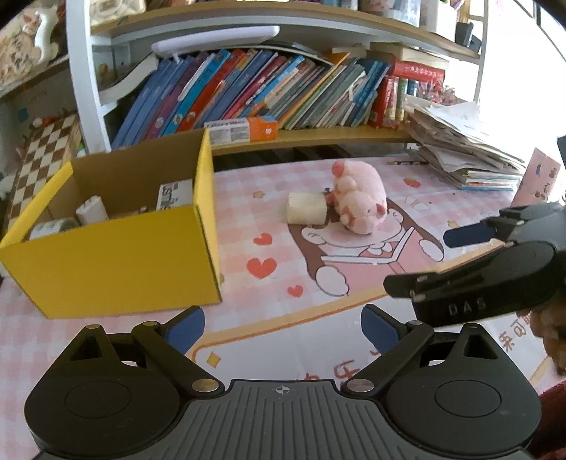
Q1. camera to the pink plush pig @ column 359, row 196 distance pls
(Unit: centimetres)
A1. Looks like 32.1 cm.

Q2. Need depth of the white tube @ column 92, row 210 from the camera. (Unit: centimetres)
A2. Depth: 31.4 cm.

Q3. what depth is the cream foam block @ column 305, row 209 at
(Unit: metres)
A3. It's roughly 0.352 m from the lens.

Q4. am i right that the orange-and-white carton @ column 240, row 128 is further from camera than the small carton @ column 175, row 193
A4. Yes.

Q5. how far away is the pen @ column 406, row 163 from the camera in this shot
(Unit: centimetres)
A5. Close to 54.5 cm.

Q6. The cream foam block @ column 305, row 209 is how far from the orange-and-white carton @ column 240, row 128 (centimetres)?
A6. Roughly 24.4 cm.

